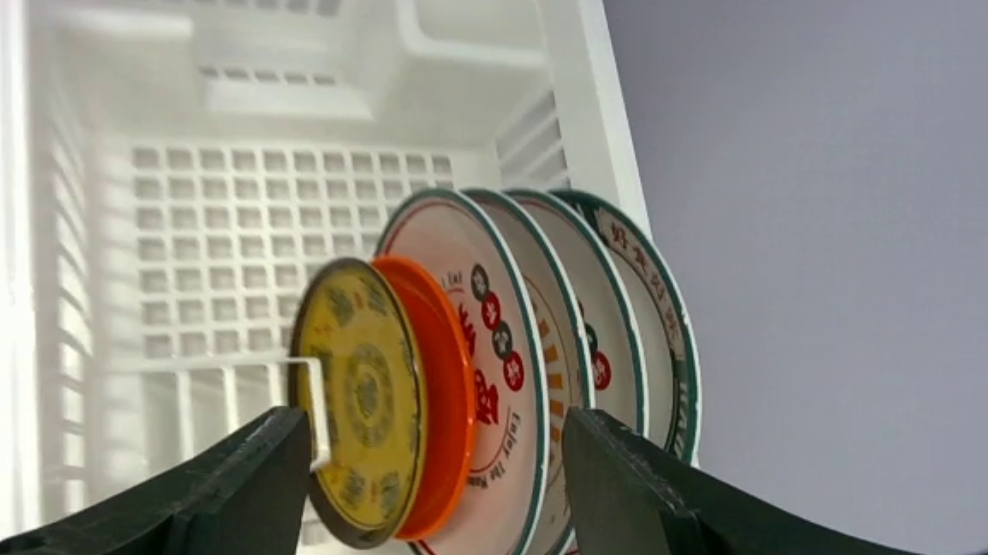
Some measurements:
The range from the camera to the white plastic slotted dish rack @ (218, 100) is 40.7 cm.
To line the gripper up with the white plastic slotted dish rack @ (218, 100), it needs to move 13.3 cm left.
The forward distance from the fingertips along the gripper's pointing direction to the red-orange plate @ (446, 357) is 11.2 cm.
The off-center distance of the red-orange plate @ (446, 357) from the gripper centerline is 0.5 cm right.
